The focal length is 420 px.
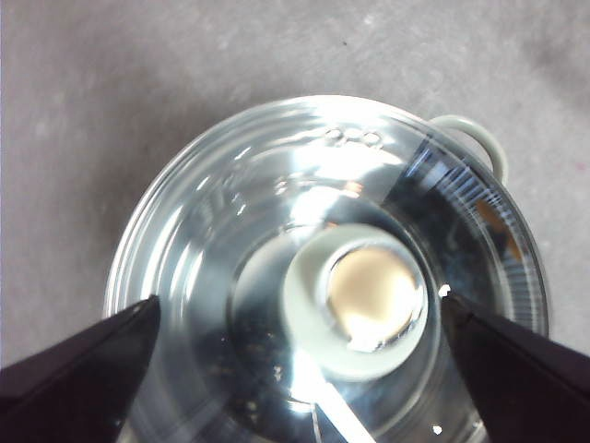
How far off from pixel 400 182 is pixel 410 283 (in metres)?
0.131

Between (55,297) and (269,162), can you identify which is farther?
(55,297)

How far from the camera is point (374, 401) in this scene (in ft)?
1.006

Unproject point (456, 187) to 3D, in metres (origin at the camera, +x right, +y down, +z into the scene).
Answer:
(0.102, -0.022, 0.276)

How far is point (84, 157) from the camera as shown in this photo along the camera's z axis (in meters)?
0.375

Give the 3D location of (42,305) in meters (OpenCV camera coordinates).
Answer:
(-0.210, 0.068, 0.341)

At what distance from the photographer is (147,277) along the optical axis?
23.3cm

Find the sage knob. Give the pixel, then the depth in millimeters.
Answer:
[358, 296], 178 millimeters

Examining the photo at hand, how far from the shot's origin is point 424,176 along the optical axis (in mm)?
285

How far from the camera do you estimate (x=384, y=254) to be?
0.604 ft

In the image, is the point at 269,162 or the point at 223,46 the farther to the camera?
the point at 223,46

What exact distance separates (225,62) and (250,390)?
304mm

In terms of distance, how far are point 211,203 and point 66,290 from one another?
6.89 inches

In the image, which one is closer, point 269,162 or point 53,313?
point 269,162

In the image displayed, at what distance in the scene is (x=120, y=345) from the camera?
10.4cm

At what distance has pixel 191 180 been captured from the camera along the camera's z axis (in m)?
0.239

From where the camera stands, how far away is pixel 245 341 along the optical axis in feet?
1.006

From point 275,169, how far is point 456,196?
0.122m
